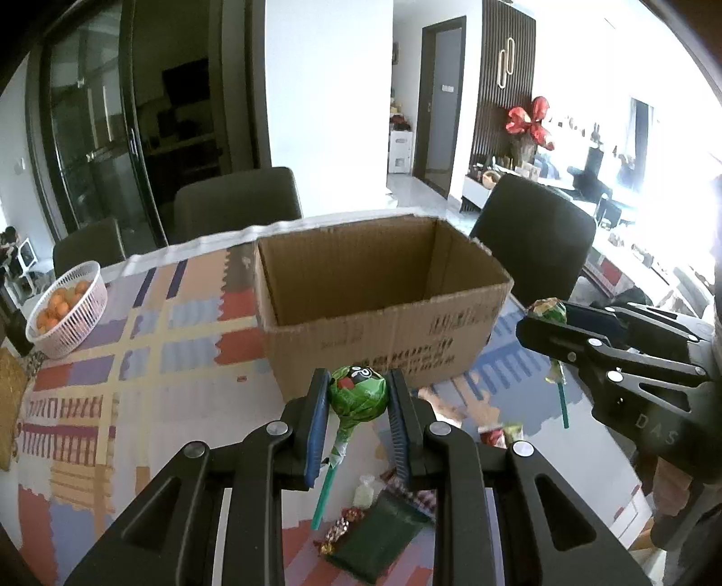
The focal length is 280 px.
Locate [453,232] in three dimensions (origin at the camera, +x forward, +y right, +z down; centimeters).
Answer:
(31.5, 11.5, -9.0)

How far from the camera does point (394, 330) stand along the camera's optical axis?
8.65 inches

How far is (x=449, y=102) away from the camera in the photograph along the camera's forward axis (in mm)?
2479

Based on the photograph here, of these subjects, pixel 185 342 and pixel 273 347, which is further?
pixel 185 342

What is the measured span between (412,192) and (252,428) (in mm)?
3029

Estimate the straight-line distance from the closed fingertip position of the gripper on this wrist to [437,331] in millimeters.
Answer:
131

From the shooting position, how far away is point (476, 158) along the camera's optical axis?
2137 mm

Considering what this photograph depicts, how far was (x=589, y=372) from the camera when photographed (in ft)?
0.273

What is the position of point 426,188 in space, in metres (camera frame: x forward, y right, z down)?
(2.989, 0.801, -1.395)

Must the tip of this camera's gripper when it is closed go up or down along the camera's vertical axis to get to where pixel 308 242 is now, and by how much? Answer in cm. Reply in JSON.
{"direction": "up", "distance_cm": 10.6}

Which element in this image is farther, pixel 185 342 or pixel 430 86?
pixel 430 86

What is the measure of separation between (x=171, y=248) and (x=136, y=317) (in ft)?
0.821

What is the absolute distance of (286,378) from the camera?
222mm

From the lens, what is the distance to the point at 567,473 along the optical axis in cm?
21.6

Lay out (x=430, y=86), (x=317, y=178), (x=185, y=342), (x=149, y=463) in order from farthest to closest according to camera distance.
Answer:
(x=430, y=86) → (x=317, y=178) → (x=185, y=342) → (x=149, y=463)

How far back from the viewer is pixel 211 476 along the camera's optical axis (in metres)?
0.060

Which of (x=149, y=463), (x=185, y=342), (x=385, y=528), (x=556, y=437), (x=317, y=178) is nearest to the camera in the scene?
(x=385, y=528)

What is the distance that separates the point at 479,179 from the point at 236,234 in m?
2.176

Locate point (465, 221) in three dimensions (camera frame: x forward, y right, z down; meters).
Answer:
(2.365, 1.000, -0.798)

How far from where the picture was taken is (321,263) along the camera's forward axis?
32.5 cm

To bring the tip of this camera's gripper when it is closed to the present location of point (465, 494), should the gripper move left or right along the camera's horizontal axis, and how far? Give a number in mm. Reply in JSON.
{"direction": "right", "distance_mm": 25}

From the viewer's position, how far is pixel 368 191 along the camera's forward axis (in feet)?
4.670

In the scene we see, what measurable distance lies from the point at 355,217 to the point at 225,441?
1.860 feet

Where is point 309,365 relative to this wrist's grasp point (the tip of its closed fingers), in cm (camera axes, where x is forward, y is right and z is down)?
(8.8, -3.9, 1.3)

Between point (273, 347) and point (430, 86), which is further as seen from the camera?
point (430, 86)

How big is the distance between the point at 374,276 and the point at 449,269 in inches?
3.89

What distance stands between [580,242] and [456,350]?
1.933 feet
